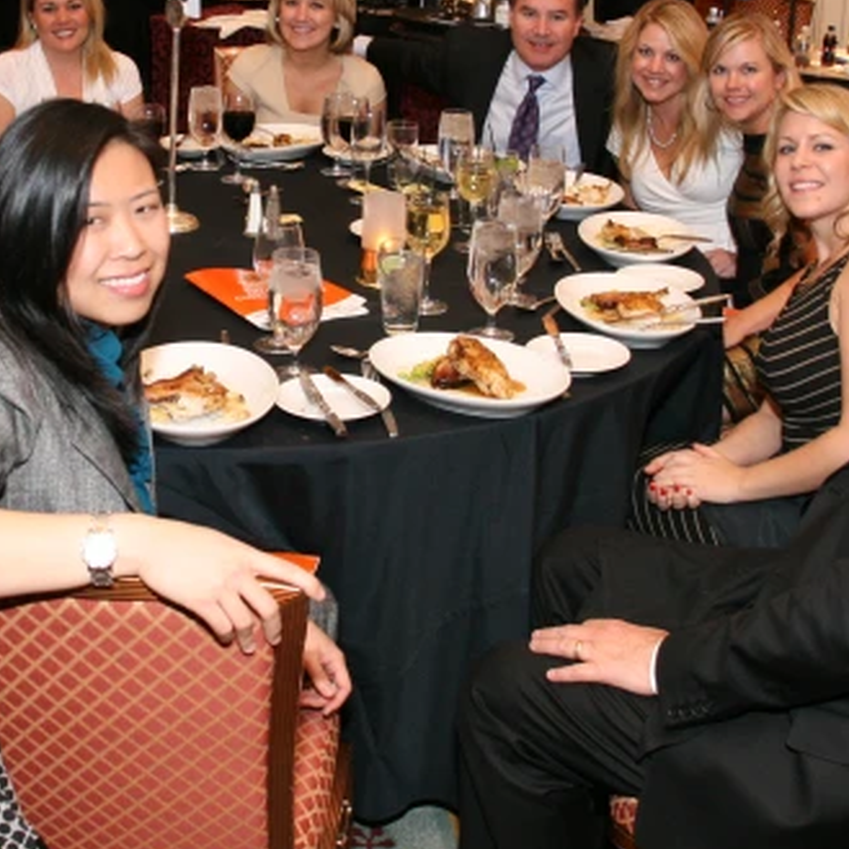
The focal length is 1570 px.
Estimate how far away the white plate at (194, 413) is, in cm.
245.7
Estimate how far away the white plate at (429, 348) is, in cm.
248.8
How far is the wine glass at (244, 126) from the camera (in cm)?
387.5
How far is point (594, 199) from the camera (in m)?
3.601
